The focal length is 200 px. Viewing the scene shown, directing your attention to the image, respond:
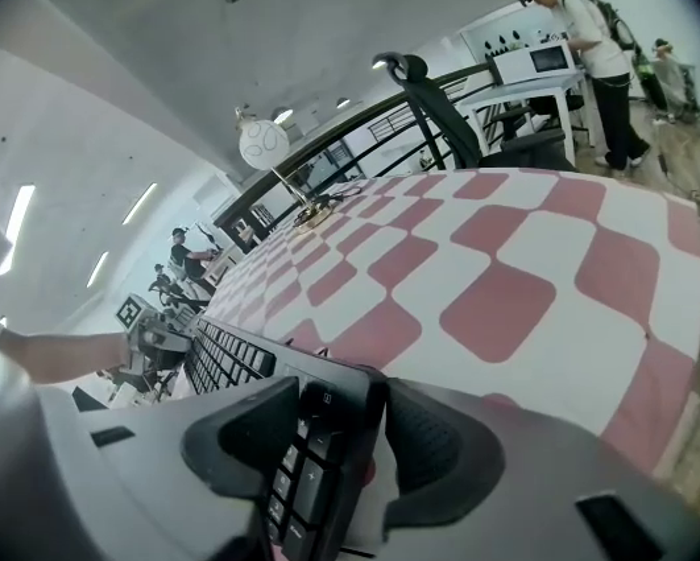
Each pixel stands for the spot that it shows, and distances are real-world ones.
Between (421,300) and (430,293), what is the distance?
0.011 m

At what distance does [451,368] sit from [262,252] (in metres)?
0.811

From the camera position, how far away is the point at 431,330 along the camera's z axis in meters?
0.155

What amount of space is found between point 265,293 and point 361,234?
24.9 cm

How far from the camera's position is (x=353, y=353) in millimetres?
183

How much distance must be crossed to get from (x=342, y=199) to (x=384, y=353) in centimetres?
54.5

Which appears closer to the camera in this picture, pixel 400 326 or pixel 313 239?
pixel 400 326

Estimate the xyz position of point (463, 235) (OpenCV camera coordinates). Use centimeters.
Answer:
(13.1, -5.2, 21.1)

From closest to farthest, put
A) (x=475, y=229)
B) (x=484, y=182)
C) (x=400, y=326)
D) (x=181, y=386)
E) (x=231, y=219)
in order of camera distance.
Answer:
(x=400, y=326) < (x=475, y=229) < (x=484, y=182) < (x=181, y=386) < (x=231, y=219)

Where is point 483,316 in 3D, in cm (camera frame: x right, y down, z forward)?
(10.3, 2.7, 13.8)

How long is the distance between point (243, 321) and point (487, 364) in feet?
1.377

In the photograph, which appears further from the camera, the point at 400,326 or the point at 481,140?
the point at 481,140

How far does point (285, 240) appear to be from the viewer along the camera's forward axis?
0.687m

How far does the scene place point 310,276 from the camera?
1.160 ft

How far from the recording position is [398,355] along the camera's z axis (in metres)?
0.156

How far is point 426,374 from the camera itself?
13.2 centimetres

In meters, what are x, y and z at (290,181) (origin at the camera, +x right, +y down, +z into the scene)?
(-0.184, -0.311, 0.573)

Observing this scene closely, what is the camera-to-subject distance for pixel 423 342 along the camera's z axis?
0.152 metres

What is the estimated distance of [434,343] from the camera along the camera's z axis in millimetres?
146

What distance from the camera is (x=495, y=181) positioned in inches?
9.67

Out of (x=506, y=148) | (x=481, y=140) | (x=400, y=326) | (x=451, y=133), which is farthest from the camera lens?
(x=481, y=140)

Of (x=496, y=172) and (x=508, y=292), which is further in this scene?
(x=496, y=172)

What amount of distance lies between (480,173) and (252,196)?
3.687 ft
